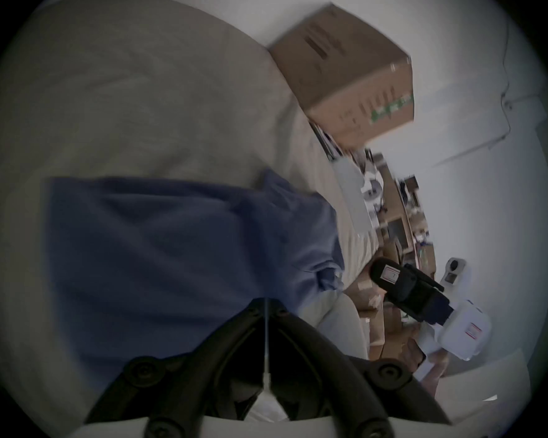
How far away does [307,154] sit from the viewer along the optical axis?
0.45 m

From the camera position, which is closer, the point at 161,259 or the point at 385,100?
the point at 161,259

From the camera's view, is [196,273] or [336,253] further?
[336,253]

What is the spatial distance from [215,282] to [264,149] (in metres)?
0.23

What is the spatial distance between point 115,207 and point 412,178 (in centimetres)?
308.7

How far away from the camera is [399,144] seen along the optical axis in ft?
6.90

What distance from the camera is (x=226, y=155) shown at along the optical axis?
221mm

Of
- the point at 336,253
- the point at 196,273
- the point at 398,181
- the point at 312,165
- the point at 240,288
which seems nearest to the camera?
the point at 196,273

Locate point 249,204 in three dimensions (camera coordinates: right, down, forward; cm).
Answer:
(-2.8, -1.7, 20.1)

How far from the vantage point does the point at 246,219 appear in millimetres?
196

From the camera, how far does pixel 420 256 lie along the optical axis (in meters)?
1.79

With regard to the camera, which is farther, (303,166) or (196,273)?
(303,166)

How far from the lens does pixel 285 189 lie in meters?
0.27

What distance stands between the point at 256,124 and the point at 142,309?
0.33 metres

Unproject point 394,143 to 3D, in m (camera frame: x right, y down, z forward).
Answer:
(1.831, -1.155, 2.136)

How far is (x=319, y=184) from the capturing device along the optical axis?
17.23 inches

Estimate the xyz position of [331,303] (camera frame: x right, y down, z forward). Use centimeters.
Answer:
(11.7, 17.0, 32.0)

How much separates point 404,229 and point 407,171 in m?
0.99

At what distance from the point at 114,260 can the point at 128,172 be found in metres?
0.08

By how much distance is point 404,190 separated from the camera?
74.86 inches

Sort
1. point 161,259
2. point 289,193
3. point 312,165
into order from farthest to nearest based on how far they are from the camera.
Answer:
point 312,165 > point 289,193 > point 161,259

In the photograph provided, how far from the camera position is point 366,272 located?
104.6 centimetres
